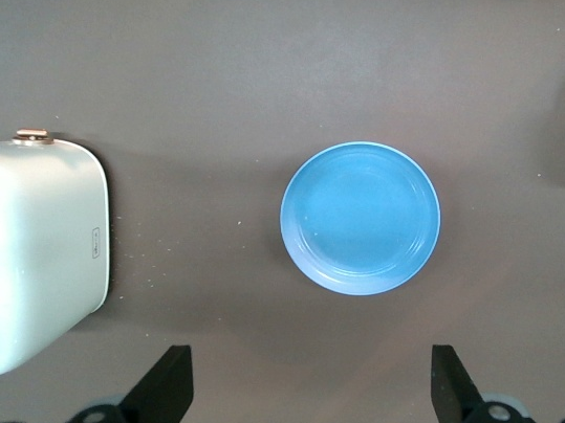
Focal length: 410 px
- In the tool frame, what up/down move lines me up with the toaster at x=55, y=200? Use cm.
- 4.0 centimetres up
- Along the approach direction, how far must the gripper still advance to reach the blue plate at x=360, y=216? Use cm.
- about 35.9 centimetres
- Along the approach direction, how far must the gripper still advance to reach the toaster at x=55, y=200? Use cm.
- about 25.3 centimetres
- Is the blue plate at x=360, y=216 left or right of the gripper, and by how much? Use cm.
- 3.7 centimetres to the right
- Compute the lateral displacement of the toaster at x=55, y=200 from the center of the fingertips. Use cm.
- 28.2 centimetres to the left
